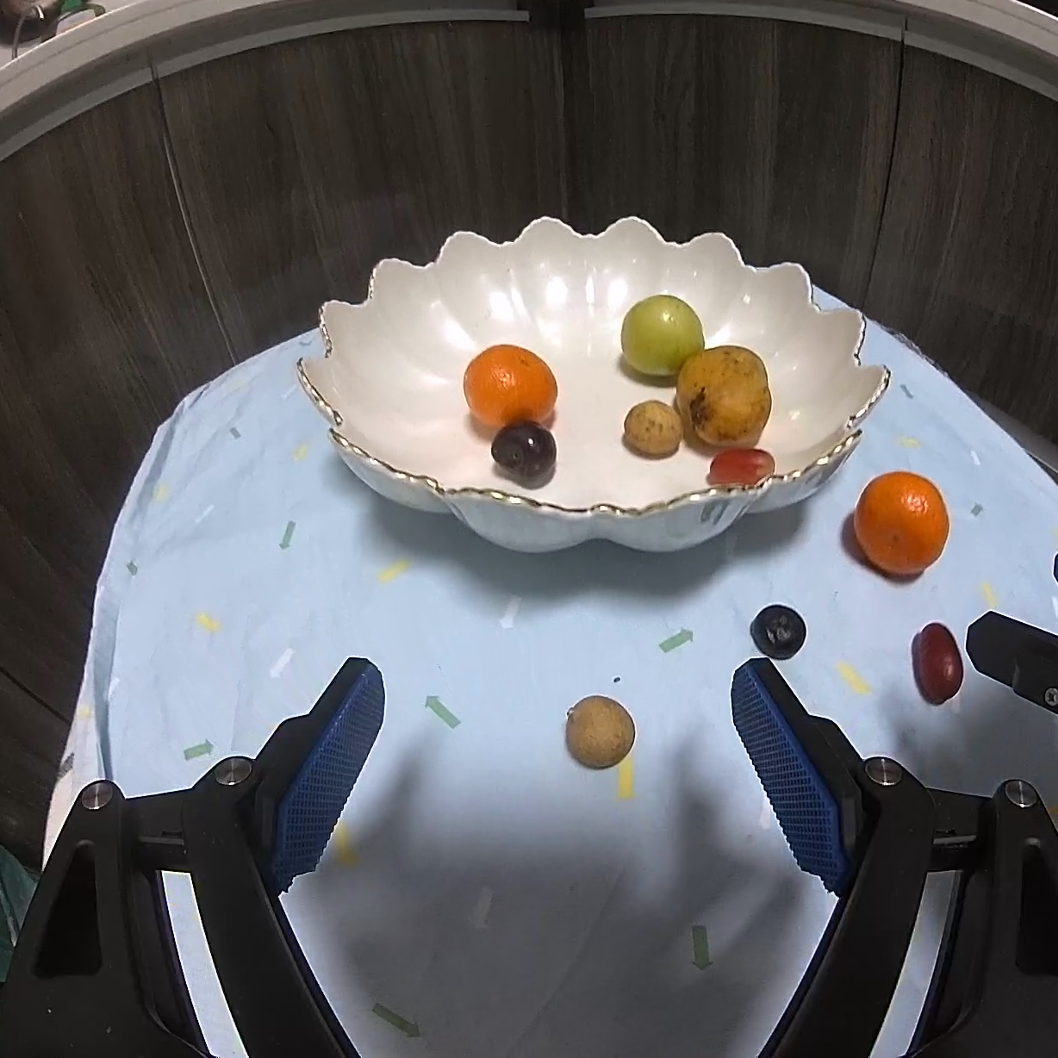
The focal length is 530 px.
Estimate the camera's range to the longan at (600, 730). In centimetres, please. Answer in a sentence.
The distance between the lens and the longan at (600, 730) is 15.2 centimetres.
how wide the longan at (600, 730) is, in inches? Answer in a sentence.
The breadth of the longan at (600, 730) is about 0.9 inches.
